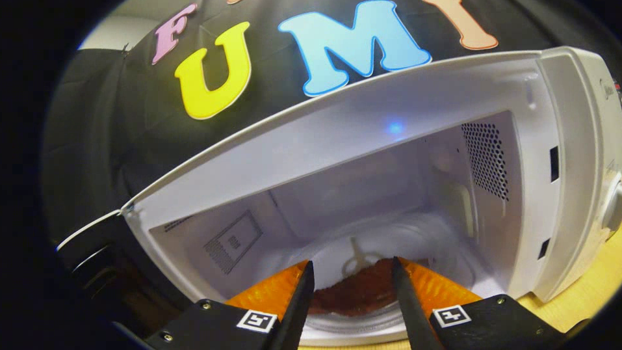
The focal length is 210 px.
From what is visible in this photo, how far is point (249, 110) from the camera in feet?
1.645

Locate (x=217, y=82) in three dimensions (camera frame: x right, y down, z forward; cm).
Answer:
(-27.9, -29.2, 51.3)

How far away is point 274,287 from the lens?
0.109m

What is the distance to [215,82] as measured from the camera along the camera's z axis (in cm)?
51.4

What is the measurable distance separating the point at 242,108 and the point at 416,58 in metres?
0.457

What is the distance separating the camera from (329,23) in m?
0.424

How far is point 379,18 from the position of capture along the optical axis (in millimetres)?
395

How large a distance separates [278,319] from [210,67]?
2.249 ft

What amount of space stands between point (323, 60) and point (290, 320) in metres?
0.536

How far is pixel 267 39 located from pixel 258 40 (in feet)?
0.094

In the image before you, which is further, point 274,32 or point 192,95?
point 192,95

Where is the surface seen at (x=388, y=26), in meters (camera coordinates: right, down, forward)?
(0.172, -0.443, 0.395)

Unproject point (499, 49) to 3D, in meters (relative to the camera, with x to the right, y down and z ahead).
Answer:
(0.519, -0.441, 0.323)

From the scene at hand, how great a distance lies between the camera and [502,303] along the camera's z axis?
0.044 meters

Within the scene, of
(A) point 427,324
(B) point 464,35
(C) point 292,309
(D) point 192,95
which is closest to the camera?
(A) point 427,324

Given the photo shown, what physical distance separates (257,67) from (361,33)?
284 millimetres

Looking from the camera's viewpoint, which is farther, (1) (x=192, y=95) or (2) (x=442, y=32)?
(1) (x=192, y=95)

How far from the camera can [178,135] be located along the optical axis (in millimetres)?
561

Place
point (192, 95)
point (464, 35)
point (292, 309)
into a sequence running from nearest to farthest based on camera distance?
1. point (292, 309)
2. point (464, 35)
3. point (192, 95)

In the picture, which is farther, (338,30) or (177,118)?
(177,118)

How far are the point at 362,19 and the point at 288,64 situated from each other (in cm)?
24.3

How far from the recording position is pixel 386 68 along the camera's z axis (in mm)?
416

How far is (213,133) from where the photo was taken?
1.750 feet
